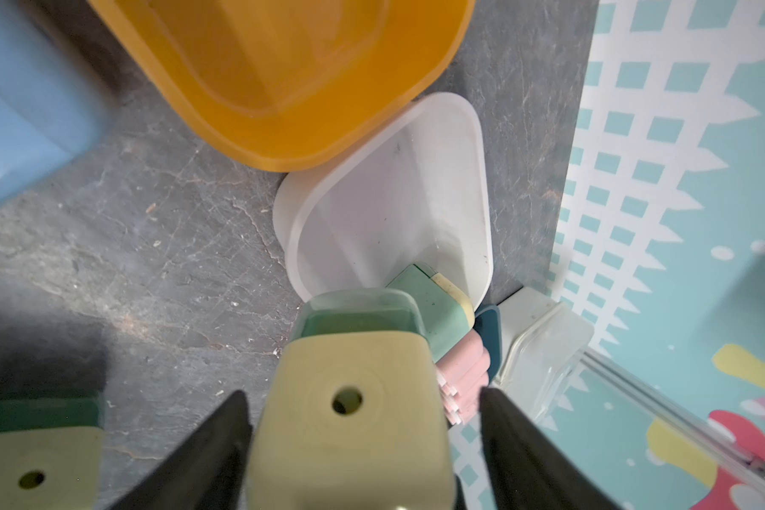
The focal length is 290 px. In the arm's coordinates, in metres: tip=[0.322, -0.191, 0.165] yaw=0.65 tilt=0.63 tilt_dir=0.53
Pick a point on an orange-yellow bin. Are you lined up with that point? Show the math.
Orange-yellow bin: pixel (281, 77)
Going straight down, the gripper lands at: (235, 230)
Gap right in the image ≈ 0.044 m
Gap up in the image ≈ 0.087 m
Image right, in the arm's axes = (cos(yaw), sin(yaw)) = (cos(0.65), sin(0.65)) = (0.796, 0.605)
Image up, in the arm's axes = (-sin(yaw), cos(yaw)) = (-0.605, 0.796)
Move = gap right · image right + gap up · image up = 0.044 · (0.796, 0.605) + 0.087 · (-0.605, 0.796) = (-0.018, 0.096) m
New position = tip + move = (0.322, -0.191) + (-0.018, 0.096) = (0.304, -0.095) m
Length of the move = √((-0.018)² + 0.096²) = 0.098 m
Lined up (within 0.02 m)? 0.098 ≥ 0.02, so no
